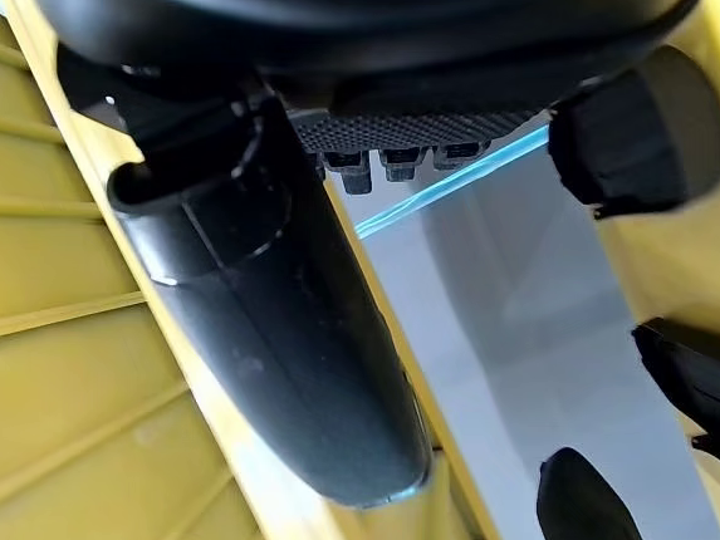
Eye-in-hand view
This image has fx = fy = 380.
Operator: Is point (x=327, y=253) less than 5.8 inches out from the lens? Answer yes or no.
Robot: Yes
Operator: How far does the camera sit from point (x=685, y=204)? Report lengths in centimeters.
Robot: 8 centimeters
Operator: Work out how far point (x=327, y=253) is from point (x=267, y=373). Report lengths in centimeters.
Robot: 2 centimeters
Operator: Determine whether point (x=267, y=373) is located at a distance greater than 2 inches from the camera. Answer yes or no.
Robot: Yes
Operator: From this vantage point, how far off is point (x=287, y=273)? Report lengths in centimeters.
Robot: 6 centimeters
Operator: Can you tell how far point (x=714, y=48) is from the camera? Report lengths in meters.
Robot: 0.08 meters
